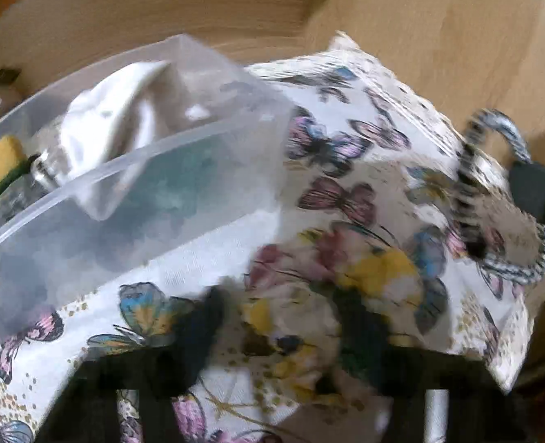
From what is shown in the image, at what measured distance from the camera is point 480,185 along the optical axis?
0.601 ft

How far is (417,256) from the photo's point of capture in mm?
137

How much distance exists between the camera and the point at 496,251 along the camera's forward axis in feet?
0.485

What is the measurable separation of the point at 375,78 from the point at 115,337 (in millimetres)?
355

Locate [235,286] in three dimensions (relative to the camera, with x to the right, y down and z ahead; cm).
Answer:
(-1.9, 3.4, 12.6)

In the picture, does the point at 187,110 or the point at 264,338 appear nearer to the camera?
the point at 264,338

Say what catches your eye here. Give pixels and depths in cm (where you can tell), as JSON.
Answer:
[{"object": "clear plastic bin", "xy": [127, 206]}, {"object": "floral scrunchie", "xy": [365, 275], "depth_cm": 13.1}, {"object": "white cloth", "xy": [120, 115], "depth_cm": 8.9}]

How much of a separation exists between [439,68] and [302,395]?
1.003 feet

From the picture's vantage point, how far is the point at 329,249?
0.144 metres

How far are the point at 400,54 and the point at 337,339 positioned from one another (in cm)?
29.7

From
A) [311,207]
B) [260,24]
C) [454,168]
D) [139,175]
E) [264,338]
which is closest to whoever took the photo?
[139,175]

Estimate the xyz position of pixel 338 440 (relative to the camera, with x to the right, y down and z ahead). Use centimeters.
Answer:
(3.0, 10.2, 8.1)

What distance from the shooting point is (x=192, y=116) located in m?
0.136

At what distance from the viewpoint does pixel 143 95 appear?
97mm

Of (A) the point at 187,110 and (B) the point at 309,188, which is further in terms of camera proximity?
(B) the point at 309,188

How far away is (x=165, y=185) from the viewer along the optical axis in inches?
3.68

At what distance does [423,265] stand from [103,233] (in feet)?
0.562

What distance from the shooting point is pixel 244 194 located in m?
0.133
